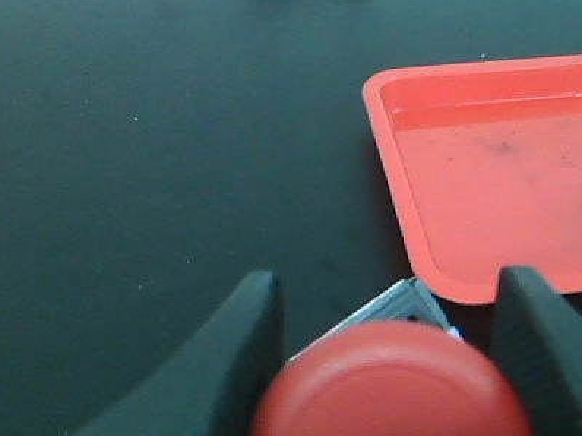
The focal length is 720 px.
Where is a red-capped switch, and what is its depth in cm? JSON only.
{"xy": [392, 425], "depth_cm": 8.8}
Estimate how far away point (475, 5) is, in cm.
80.4
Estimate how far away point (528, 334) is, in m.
0.096
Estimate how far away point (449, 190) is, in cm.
54.2
